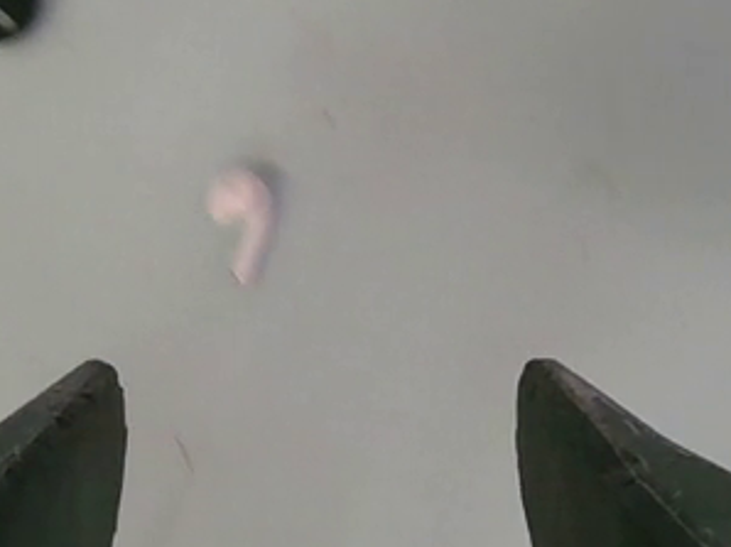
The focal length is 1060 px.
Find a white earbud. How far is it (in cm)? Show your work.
Location: (244, 202)
Opposite edges: (228, 170), (262, 260)
Size in pixels = √((262 - 228)² + (260 - 170)²) = 96 px
Real size ≈ 2.8 cm
Distance from the camera = focal length × real size / size in pixels = 1060 × 2.8 / 96 = 30.9 cm
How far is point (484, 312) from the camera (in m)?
0.313
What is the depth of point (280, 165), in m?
0.315
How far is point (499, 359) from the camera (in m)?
0.313
